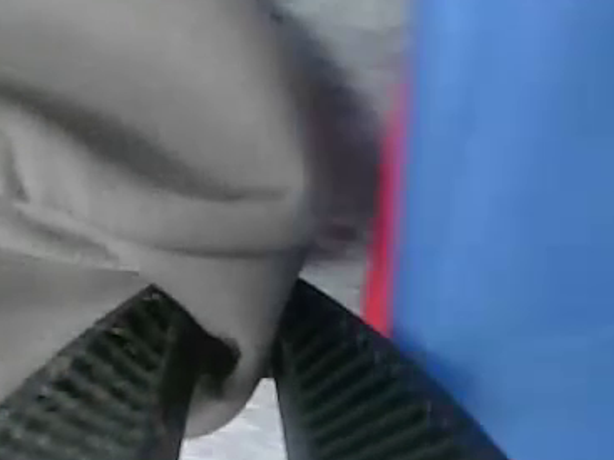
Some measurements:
1. Guess how far point (71, 201) is from the lens. No need to be exact. Reply in plain English.
Maybe 11 cm.
2. Point (183, 288) from point (66, 211), distance? No need to be exact. Reply in plain English.
Roughly 2 cm in a straight line.
3. Give me the range from the camera to point (66, 211). No need to be exact. Reply in plain English.
It's 11 cm away.
